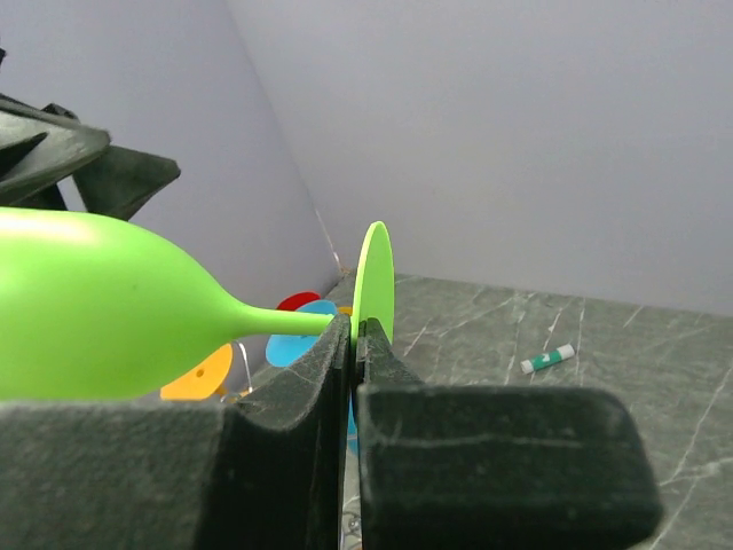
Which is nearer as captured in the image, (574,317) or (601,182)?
(601,182)

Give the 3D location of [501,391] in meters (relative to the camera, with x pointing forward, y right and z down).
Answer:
(0.037, 0.010, 0.010)

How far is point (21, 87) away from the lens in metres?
0.58

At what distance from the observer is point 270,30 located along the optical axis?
0.80m

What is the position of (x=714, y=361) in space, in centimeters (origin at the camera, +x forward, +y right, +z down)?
(62.6, 47.7, 12.6)

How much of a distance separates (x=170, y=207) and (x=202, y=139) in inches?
5.47

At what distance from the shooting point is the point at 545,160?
2.254ft

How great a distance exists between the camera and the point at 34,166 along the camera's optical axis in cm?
24.4

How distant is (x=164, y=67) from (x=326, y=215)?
0.44 metres

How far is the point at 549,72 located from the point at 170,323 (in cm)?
61.7

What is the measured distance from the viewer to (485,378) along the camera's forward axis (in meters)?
0.72

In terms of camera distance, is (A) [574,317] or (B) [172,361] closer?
(B) [172,361]

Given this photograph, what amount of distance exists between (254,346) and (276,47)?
0.58m

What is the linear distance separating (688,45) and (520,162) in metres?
0.25

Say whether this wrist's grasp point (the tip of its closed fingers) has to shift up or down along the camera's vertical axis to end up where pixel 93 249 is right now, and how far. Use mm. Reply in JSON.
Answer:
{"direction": "up", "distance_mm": 24}

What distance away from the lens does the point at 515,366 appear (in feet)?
2.38

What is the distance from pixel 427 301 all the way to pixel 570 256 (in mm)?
289

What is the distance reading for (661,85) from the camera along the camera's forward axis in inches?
21.49

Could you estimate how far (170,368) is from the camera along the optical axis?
0.16 meters

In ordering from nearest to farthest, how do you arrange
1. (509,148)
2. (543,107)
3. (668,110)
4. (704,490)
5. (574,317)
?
(704,490) < (668,110) < (543,107) < (509,148) < (574,317)

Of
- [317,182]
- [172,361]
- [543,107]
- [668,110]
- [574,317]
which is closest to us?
[172,361]

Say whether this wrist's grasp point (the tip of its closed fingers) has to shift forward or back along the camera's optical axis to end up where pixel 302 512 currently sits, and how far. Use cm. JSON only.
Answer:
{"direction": "back", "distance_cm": 9.1}

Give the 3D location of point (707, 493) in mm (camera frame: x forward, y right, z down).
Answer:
(501, 373, 249)

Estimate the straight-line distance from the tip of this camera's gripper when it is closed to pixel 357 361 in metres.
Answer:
0.05

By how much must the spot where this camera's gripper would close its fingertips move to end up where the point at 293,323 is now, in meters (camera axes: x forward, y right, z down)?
(0.016, -0.027, 0.002)

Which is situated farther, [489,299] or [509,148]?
[489,299]

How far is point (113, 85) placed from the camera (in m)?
0.67
